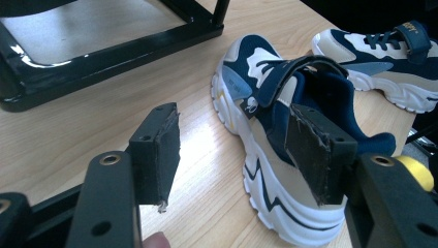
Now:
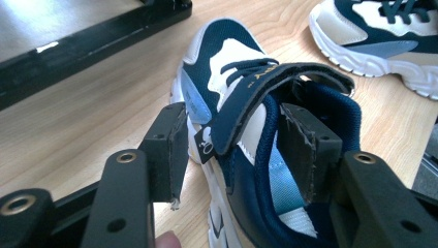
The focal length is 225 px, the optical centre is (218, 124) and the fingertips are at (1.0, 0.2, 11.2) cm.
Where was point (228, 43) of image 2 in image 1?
[258, 50]
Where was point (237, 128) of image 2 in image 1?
[277, 89]
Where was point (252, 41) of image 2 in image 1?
[274, 51]
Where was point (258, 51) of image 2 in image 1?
[278, 57]
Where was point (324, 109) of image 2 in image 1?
[331, 88]
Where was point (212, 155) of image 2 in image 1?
[254, 114]
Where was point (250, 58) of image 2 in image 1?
[274, 59]
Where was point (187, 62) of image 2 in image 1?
[229, 60]
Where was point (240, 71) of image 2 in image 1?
[270, 65]
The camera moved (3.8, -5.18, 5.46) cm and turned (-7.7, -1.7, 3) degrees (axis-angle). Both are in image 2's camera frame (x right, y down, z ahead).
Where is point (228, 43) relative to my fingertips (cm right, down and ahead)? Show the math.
Match in image 1: (258, 50)
Lens distortion: small
With the camera's turn undone = (258, 50) rotated by (7.7, 1.7, -3) degrees = (262, 12)
Disparity in x = 262 − 228 = 34 px
Pixels from centre = 262 − 218 = 44 px
Depth = (focal length × move right − pixels from centre × move ahead) / disparity = (225 × 3.8 − 44 × 5.46) / 34 = (855 − 240.24) / 34 = 614.76 / 34 = 18.1 cm
Right of the camera = (x − centre x) × depth / focal length = (228 − 218) × 18.1 / 225 = 0.8 cm
Down from the camera = (y − centre y) × depth / focal length = (43 − 124) × 18.1 / 225 = -6.5 cm
From the fingertips = (right, down, depth) − fingertips = (0.8, -6.5, 18.1) − (1.0, 0.2, 11.2) = (-0.2, -6.7, 6.9) cm
Between the fingers? no
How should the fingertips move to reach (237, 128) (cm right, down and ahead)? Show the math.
Match in image 1: (277, 89)
Lens distortion: small
With the camera's turn undone = (277, 89) rotated by (7.7, 1.7, -3) degrees = (283, 53)
Disparity in y = 53 − 128 = -75 px
Pixels from centre = 53 − 124 = -71 px
Depth = (focal length × move down − pixels from centre × move ahead) / disparity = (225 × (-5.18) − (-71) × 5.46) / (-75) = (-1165.5 − (-387.66)) / (-75) = -777.84 / (-75) = 10.4 cm
Right of the camera = (x − centre x) × depth / focal length = (237 − 218) × 10.4 / 225 = 0.9 cm
Down from the camera = (y − centre y) × depth / focal length = (128 − 124) × 10.4 / 225 = 0.2 cm
From the fingertips = (right, down, depth) − fingertips = (0.9, 0.2, 10.4) − (1.0, 0.2, 11.2) = (-0.1, 0.0, -0.8) cm
Between the fingers? yes
